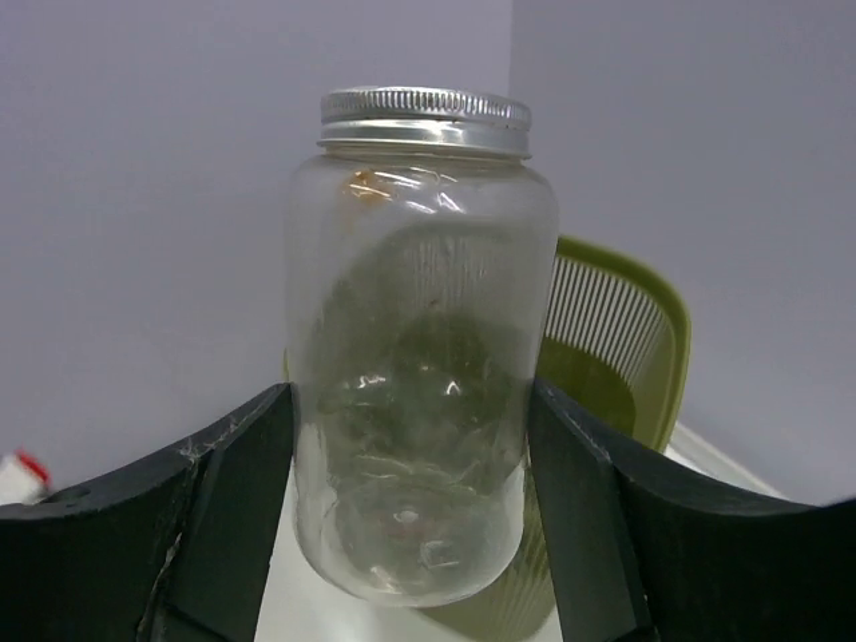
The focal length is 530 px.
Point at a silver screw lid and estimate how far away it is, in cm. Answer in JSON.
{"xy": [424, 121], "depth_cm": 10.9}
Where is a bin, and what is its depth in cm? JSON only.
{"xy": [627, 341], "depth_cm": 43.1}
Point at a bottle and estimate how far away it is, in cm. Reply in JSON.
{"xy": [421, 361], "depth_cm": 12.2}
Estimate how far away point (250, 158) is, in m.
0.49
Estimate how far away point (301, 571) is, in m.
0.53
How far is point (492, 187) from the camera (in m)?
0.12
